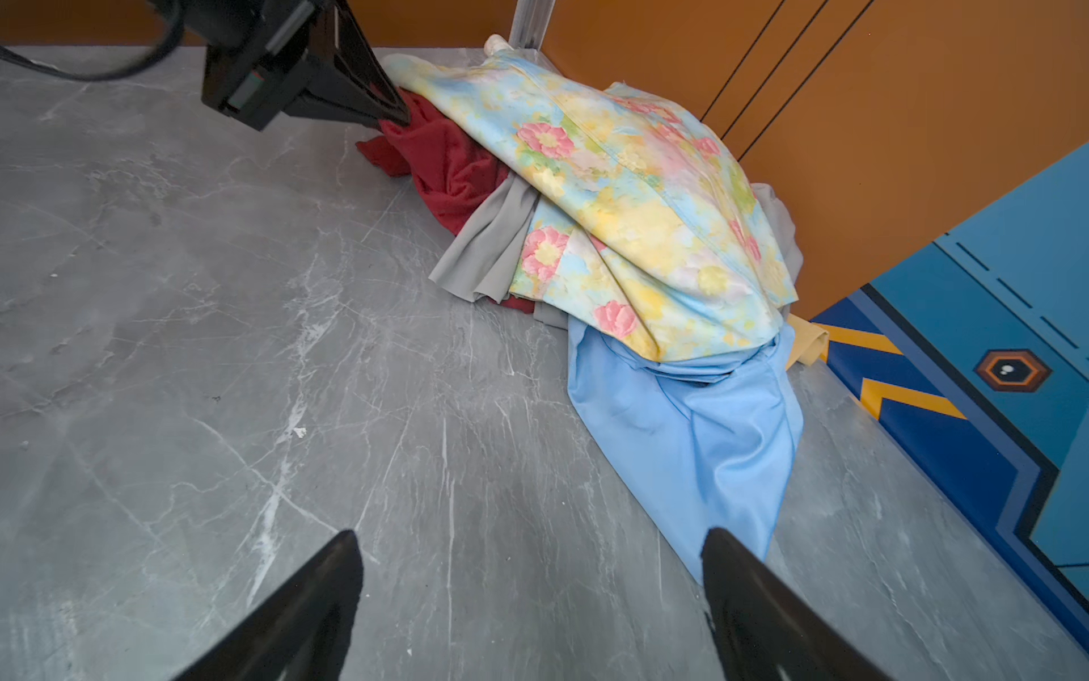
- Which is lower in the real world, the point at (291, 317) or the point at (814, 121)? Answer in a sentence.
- It's the point at (291, 317).
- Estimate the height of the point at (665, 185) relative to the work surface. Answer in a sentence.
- Its height is 12.1 centimeters.
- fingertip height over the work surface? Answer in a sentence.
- The tips are 17.1 centimeters up.
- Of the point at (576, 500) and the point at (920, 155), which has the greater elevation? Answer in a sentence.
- It's the point at (920, 155).
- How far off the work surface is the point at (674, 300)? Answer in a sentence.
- It's 9.6 centimeters up.
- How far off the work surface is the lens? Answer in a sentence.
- The camera is at 27.2 centimeters.
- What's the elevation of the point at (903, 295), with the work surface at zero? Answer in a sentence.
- Its height is 9.1 centimeters.
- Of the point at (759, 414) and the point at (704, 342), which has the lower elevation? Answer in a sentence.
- It's the point at (759, 414).
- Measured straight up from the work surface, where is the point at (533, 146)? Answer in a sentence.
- Its height is 9.3 centimeters.
